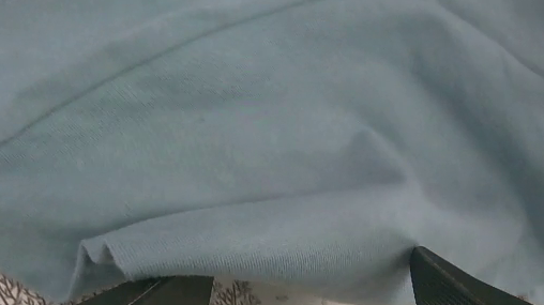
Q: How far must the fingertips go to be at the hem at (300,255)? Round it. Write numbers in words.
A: Two centimetres
